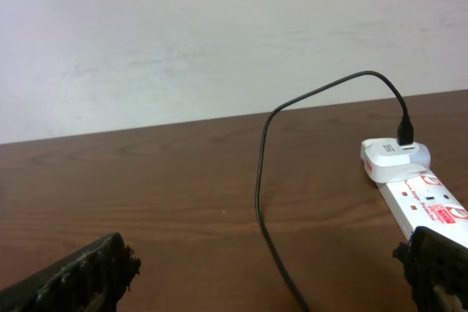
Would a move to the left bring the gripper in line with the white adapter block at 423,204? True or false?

false

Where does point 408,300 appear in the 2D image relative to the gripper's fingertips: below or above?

below

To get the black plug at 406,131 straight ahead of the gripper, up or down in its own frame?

down

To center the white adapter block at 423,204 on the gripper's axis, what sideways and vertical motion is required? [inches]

right 6.7 inches / down 3.9 inches

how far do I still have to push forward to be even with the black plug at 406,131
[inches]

~9.5 inches

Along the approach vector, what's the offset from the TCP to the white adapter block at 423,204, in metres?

~0.178 metres

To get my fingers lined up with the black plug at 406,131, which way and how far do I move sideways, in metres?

right 0.169 metres

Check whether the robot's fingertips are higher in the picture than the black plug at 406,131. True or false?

false

